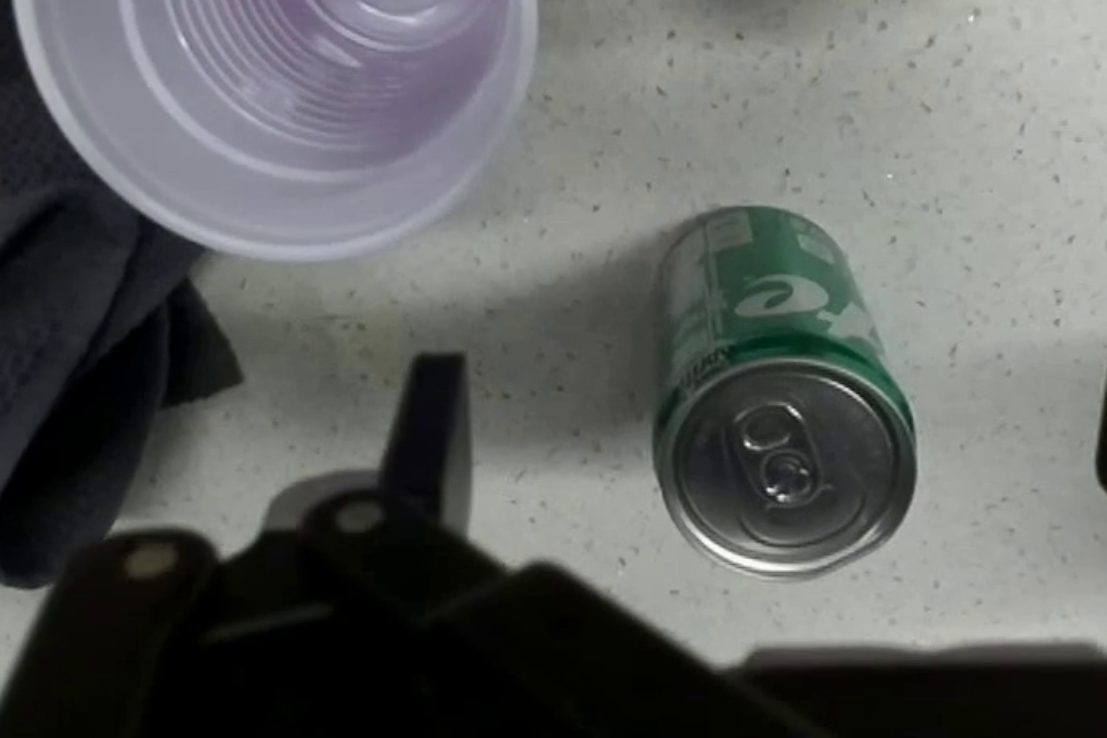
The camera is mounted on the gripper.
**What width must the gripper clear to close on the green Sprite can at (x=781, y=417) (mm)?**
50 millimeters

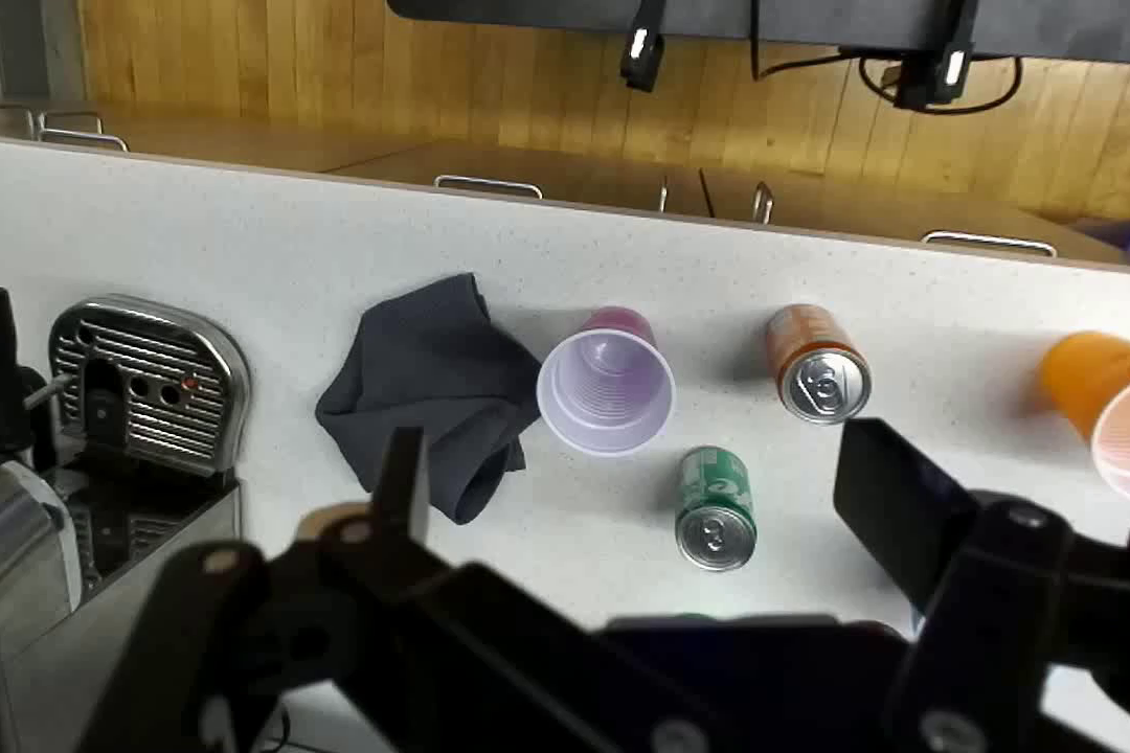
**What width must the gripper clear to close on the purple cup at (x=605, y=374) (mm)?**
95 millimeters

